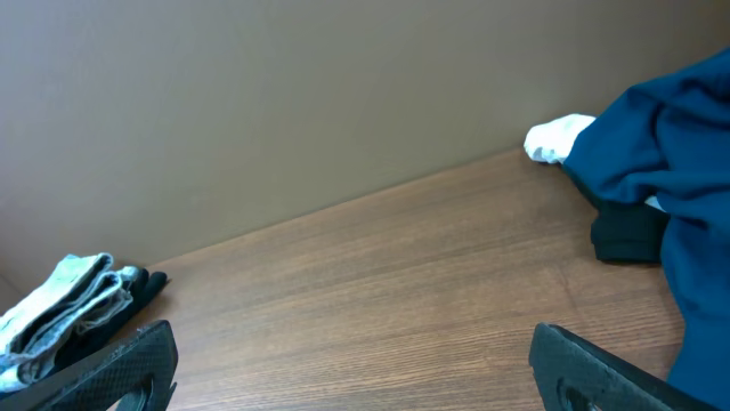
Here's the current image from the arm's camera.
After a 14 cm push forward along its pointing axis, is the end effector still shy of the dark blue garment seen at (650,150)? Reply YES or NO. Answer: YES
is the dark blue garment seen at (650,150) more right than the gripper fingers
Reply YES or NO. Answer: YES
